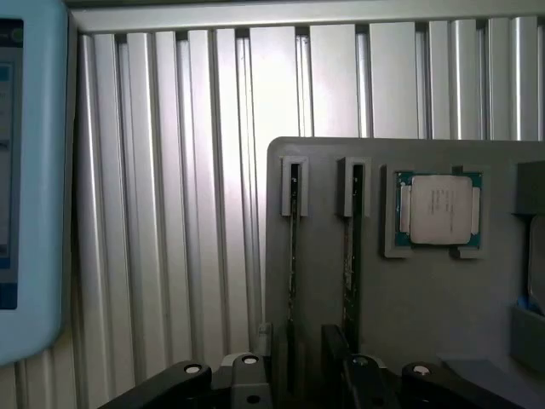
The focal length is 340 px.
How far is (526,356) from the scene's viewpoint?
0.667 ft

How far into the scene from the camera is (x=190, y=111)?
223 mm

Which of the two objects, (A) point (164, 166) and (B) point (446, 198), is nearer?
(B) point (446, 198)

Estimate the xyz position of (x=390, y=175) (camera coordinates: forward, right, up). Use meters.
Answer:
(0.205, 0.073, 0.020)

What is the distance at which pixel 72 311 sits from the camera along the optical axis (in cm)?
22.9

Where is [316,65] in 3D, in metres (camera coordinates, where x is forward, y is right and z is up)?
(0.221, 0.029, 0.095)

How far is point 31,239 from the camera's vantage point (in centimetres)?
18.8

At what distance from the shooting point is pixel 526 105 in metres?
0.222

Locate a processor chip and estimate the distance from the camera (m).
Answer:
[440,210], 0.202 m

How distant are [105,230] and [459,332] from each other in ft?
0.804

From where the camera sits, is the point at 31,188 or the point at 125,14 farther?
the point at 125,14

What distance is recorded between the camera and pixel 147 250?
0.225 m

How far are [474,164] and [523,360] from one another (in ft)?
0.411

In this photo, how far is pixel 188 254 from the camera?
0.227 metres

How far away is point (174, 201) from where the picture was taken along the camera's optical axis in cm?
22.4

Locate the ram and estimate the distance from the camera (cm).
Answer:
(292, 256), 20.9 cm

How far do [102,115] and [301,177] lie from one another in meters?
0.141

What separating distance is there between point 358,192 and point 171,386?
0.465ft

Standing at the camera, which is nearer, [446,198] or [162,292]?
[446,198]
